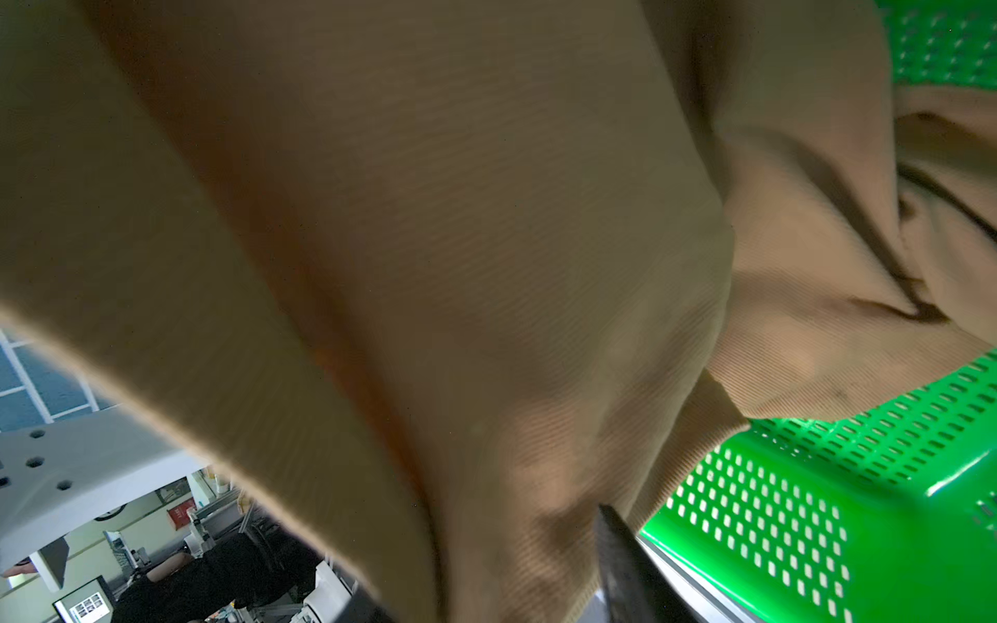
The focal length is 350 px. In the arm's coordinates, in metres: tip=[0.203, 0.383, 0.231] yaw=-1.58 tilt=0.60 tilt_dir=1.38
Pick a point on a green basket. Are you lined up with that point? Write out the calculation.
Green basket: pixel (836, 522)
Where the gripper would land if lowered vertically: (505, 523)
Gap right in the picture ≈ 0.118 m
Gap up in the picture ≈ -0.101 m
Picture right, in the arm's axes = (cos(yaw), sin(yaw)) = (cos(-1.58), sin(-1.58)) = (-0.009, -1.000)
Picture up, in the arm's axes = (-sin(yaw), cos(yaw)) = (1.000, -0.009)
Move = gap right × picture right + gap up × picture up = 0.118 × (-0.009, -1.000) + (-0.101) × (1.000, -0.009) = (-0.102, -0.117) m
Target = tip + move = (0.203, 0.383) + (-0.102, -0.117) = (0.101, 0.266) m
Distance to move = √((-0.102)² + (-0.117)²) = 0.155 m
Lined up (within 0.02 m)? 0.155 ≥ 0.02, so no
